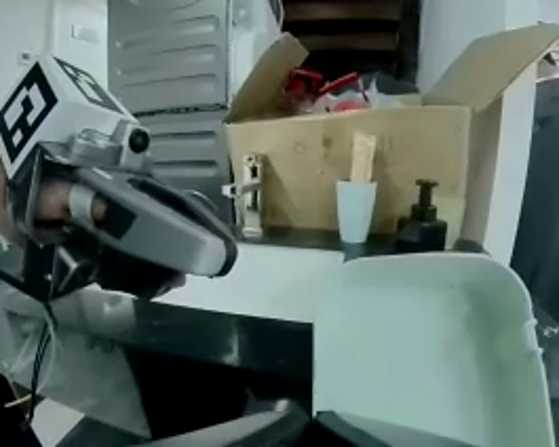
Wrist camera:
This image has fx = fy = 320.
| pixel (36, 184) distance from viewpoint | 18.9 centimetres |
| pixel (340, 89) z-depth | 71.8 centimetres |
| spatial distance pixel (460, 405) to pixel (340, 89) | 73.0 centimetres |
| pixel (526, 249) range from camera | 90.2 centimetres |
